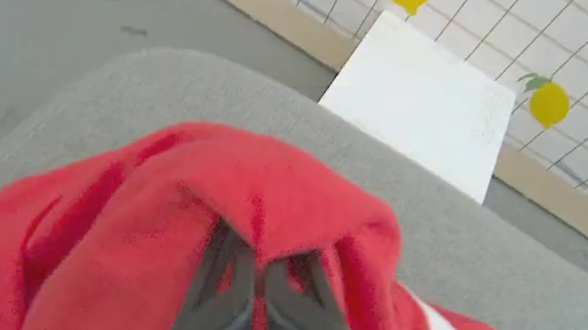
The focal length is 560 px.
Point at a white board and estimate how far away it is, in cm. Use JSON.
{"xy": [423, 102], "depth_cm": 68.9}
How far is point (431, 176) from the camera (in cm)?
33.2
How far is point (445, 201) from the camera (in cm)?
32.2
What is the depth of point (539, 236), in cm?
81.9
